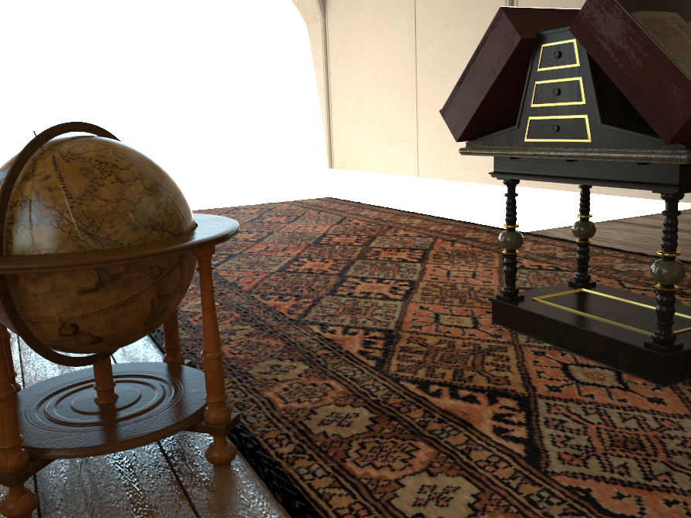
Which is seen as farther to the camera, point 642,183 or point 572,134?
point 572,134

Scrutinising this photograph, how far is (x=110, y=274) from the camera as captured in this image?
248 cm

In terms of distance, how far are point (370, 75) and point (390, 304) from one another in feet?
43.8

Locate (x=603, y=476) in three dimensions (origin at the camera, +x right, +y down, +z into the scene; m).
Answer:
(0.98, 0.83, 2.62)

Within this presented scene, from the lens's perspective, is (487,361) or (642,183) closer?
(642,183)

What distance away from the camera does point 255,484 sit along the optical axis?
2.69 metres

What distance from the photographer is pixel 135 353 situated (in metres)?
4.33

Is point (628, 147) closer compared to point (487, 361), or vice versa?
point (628, 147)

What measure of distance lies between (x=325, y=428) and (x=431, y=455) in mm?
529

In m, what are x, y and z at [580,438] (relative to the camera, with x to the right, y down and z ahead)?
(1.00, 0.77, 2.93)

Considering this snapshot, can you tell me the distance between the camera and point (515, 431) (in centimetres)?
302

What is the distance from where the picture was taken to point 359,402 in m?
3.38

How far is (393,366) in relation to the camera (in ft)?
12.7

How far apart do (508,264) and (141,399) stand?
98.3 inches

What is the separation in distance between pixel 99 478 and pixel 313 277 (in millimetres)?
3524

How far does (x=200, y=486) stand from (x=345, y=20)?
17.2 meters

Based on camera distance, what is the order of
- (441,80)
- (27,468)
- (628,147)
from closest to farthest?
(27,468), (628,147), (441,80)

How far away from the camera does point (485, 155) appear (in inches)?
166

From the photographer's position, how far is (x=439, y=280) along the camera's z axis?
5.83 m

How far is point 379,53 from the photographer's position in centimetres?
1702

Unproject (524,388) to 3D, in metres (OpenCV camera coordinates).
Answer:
(0.90, 0.65, 3.47)

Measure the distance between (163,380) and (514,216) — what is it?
2418 mm

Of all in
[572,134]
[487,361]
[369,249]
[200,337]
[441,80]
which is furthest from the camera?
[441,80]
